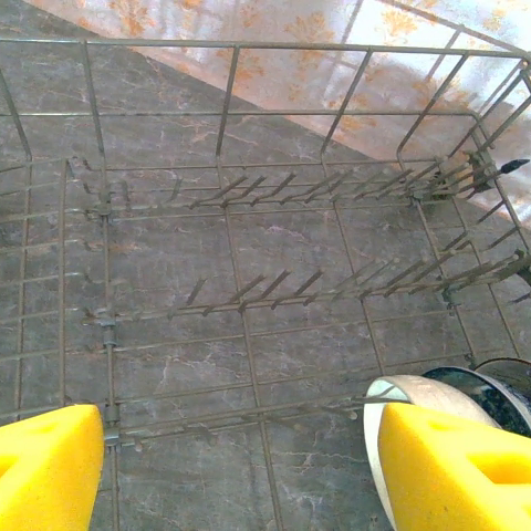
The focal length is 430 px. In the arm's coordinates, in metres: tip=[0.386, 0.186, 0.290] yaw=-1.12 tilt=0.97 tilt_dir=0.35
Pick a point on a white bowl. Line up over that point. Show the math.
White bowl: pixel (414, 389)
Spot straight below the gripper: (190, 478)
Gap right in the picture: about 0.129 m
Gap up in the picture: about 0.044 m
Picture right, in the arm's axes = (cos(yaw), sin(yaw)) = (cos(-1.12), sin(-1.12)) = (0.436, -0.900)
Picture up, in the arm's axes = (-sin(yaw), cos(yaw)) = (0.900, 0.436)
Move = gap right * picture right + gap up * picture up = 0.129 * (0.436, -0.900) + 0.044 * (0.900, 0.436) = (0.096, -0.097) m
Goal = tip + move = (0.386, 0.186) + (0.096, -0.097) = (0.482, 0.089) m
Distance to move = sqrt(0.096^2 + (-0.097)^2) = 0.136 m
Lined up before moving (within 0.02 m)? 0.136 >= 0.02, so no
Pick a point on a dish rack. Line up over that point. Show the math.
Dish rack: pixel (221, 299)
Spot straight below the gripper: (190, 478)
Gap right in the picture: about 0.021 m
Gap up in the picture: about 0.150 m
Picture right, in the arm's axes = (cos(yaw), sin(yaw)) = (cos(-1.12), sin(-1.12)) = (0.436, -0.900)
Picture up, in the arm's axes = (-sin(yaw), cos(yaw)) = (0.900, 0.436)
Move = gap right * picture right + gap up * picture up = 0.021 * (0.436, -0.900) + 0.150 * (0.900, 0.436) = (0.144, 0.046) m
Goal = tip + move = (0.386, 0.186) + (0.144, 0.046) = (0.530, 0.232) m
Distance to move = sqrt(0.144^2 + 0.046^2) = 0.151 m
Lined up before moving (within 0.02 m)? 0.151 >= 0.02, so no
